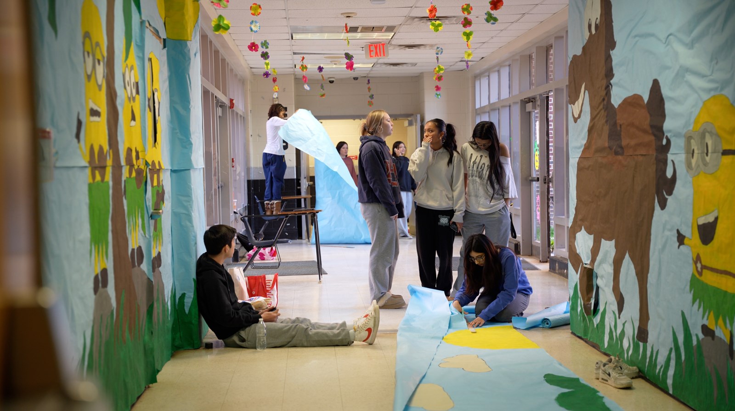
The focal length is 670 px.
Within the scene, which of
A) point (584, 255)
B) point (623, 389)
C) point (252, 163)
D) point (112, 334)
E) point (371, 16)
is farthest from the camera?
point (252, 163)

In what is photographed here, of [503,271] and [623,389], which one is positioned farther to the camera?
[503,271]

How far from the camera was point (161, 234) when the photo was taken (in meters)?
3.69

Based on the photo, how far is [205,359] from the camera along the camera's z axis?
12.7 ft

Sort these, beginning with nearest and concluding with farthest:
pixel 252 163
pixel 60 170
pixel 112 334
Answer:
1. pixel 60 170
2. pixel 112 334
3. pixel 252 163

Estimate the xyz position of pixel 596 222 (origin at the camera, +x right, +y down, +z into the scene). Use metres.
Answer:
(1.33, 0.10, 3.90)

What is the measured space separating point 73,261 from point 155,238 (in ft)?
4.34

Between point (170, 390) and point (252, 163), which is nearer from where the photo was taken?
point (170, 390)

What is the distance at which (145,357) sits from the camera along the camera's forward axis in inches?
127

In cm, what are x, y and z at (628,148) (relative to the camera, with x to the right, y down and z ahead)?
(133, -29, 342)

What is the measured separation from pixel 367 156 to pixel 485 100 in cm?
590

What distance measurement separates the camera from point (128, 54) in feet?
9.86

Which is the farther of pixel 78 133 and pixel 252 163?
pixel 252 163

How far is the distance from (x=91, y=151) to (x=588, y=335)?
3.03 meters

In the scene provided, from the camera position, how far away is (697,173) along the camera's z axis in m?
2.78

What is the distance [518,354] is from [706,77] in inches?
72.3

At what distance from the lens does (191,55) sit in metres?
4.08

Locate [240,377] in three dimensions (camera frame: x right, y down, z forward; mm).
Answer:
(-666, 905, 3516)

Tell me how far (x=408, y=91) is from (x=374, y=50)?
12.1ft

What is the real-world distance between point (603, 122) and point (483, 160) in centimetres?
154

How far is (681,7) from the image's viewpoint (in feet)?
9.41

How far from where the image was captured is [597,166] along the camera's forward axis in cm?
385

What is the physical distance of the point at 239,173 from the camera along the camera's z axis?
1006cm
